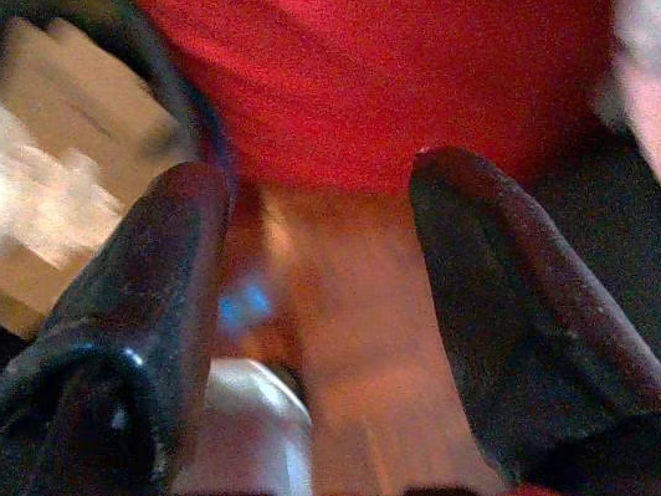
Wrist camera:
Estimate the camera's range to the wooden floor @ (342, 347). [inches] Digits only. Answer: 22.3
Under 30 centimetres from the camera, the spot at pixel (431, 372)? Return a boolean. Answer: False
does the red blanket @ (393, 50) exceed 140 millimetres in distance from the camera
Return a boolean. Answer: True
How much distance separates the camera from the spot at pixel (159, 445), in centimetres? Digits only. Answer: 6.3
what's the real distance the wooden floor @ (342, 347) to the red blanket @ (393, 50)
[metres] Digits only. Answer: 0.352
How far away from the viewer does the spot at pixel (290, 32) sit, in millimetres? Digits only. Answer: 286
